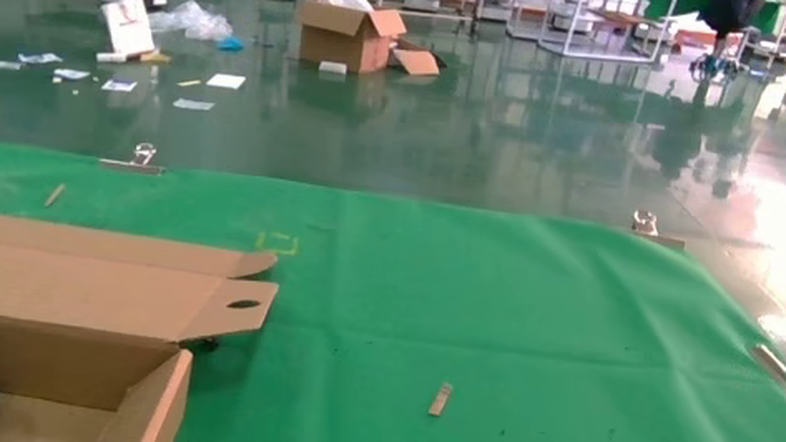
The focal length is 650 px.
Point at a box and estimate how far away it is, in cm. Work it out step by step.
Position in the image: (341, 35)
Opposite edges: (302, 32), (391, 44)
Size in pixels = √((391 - 302)² + (44 - 32)²) = 90 px
Physical size ≈ 57.0 cm
Depth = focal length × physical size / size in pixels = 650 × 57.0 / 90 = 411.7 cm
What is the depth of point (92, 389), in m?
0.399
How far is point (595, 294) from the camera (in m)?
0.583
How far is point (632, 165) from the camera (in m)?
3.256
